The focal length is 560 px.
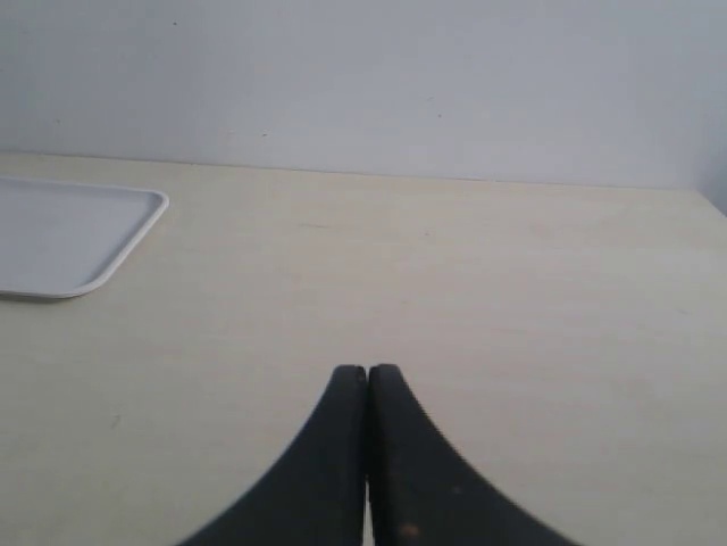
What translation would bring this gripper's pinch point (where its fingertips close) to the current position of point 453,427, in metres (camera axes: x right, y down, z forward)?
(0.058, 0.080, 0.243)

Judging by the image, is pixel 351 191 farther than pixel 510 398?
Yes

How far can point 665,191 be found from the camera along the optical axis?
0.694 meters

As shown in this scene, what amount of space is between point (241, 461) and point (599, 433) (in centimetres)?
22.8

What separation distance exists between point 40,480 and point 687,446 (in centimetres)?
39.2

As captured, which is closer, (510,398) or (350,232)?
(510,398)

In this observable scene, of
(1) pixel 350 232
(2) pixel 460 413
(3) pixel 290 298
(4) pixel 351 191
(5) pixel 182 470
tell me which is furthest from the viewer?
(4) pixel 351 191

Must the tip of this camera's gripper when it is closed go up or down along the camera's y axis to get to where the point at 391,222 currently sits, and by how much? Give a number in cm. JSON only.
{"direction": "up", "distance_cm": 6.4}

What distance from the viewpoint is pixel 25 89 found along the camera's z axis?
2.140 ft

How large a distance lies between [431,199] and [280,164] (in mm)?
193

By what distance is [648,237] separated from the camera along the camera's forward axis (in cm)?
59.4

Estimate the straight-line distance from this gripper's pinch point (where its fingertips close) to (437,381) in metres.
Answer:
0.288

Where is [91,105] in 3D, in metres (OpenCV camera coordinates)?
(-0.316, -0.170, 0.660)

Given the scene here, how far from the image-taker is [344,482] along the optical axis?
7.4 centimetres

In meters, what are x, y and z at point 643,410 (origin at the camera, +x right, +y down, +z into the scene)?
(0.192, 0.109, 0.386)

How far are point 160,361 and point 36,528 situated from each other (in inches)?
5.04

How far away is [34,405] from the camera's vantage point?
1.198 ft

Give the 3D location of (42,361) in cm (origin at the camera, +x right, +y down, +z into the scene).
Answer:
(-22.5, 7.8, 39.8)

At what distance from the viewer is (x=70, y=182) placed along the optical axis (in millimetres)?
620

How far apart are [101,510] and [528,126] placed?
1.835 ft

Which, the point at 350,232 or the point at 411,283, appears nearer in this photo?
the point at 411,283

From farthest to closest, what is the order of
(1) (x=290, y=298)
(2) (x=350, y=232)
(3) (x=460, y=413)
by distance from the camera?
(2) (x=350, y=232) → (1) (x=290, y=298) → (3) (x=460, y=413)

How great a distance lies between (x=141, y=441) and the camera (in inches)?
13.54

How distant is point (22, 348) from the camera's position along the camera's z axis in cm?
40.7

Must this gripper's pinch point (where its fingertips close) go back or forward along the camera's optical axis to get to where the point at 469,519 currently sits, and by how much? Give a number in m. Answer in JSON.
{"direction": "back", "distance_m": 0.055}

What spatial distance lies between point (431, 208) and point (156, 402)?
14.17 inches

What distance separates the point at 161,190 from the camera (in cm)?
62.6
